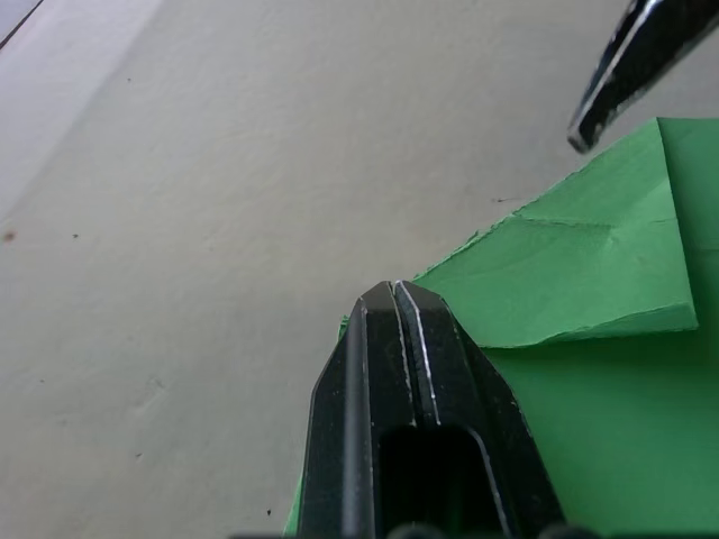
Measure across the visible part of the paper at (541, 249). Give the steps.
Actual size ≈ 5.6 cm
Edge pixels: (425, 272), (676, 224)
Size in pixels = √((676 − 425)² + (272 − 224)²) = 256 px
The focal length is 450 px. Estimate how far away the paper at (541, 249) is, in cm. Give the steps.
Distance from the camera = focal length × actual size ÷ size in pixels = 450 × 5.6 ÷ 256 = 9.8 cm
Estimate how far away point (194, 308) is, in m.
0.11
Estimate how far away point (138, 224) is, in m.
0.12
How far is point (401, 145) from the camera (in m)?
0.12
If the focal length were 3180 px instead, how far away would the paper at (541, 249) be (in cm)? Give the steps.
Distance from the camera = focal length × actual size ÷ size in pixels = 3180 × 5.6 ÷ 256 = 69.6 cm
